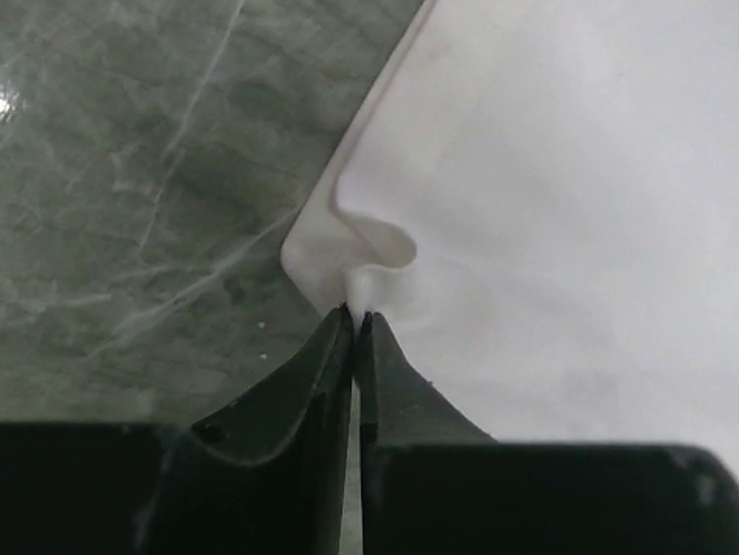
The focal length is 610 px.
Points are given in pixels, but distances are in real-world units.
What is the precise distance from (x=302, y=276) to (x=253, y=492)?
12.6 centimetres

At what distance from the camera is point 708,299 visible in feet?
0.779

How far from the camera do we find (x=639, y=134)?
193mm

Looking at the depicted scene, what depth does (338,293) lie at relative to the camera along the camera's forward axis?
0.177 m

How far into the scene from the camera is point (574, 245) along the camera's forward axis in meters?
0.206

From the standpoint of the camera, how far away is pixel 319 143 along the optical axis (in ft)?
0.510

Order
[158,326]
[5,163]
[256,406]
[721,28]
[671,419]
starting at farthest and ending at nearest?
[671,419] > [721,28] > [158,326] > [5,163] > [256,406]

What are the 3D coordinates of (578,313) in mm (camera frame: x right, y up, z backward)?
(77, -13, -221)

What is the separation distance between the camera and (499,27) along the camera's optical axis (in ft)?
0.528

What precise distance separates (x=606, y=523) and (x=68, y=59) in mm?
135

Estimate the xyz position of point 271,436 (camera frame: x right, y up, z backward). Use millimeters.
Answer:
(-12, -19, -75)

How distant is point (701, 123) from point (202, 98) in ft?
0.538

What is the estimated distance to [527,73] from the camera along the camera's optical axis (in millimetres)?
171

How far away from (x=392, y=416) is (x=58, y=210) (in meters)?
0.099

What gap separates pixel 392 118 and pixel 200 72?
0.051 meters

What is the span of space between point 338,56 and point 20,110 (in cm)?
7.2

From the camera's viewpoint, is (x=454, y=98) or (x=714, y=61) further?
(x=714, y=61)

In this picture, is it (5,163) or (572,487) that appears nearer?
(572,487)

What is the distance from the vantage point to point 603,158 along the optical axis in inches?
7.57

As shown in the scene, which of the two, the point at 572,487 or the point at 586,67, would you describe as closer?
the point at 572,487

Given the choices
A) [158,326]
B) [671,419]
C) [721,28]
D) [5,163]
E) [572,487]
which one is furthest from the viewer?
[671,419]

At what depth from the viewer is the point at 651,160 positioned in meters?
0.199

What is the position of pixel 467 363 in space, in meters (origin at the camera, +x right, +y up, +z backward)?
(0.034, -0.030, -0.213)
